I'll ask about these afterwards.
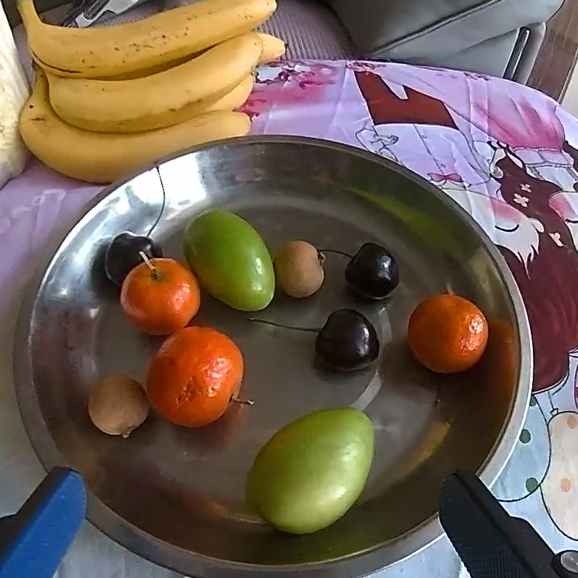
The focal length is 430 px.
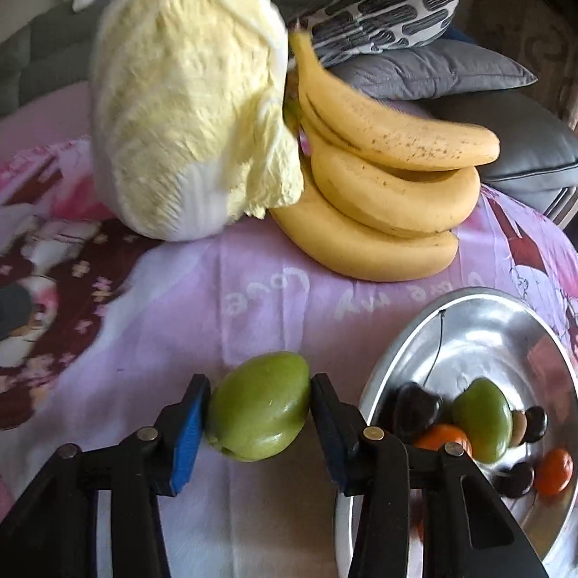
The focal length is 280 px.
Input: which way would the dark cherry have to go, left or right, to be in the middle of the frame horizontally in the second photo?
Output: left
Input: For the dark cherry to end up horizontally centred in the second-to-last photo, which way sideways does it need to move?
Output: right
